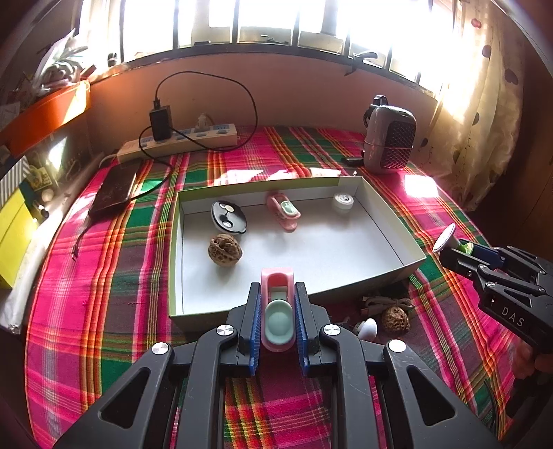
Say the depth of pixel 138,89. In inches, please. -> 13.2
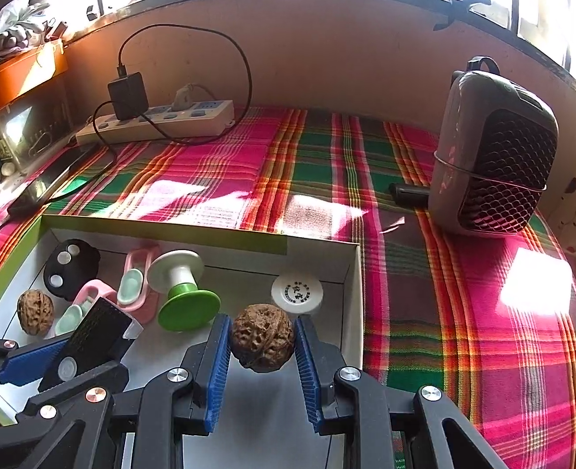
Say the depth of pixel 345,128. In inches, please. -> 13.5
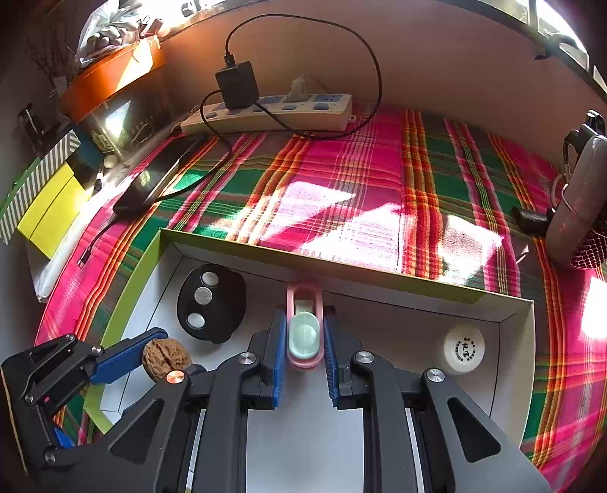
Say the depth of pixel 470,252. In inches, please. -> 5.5
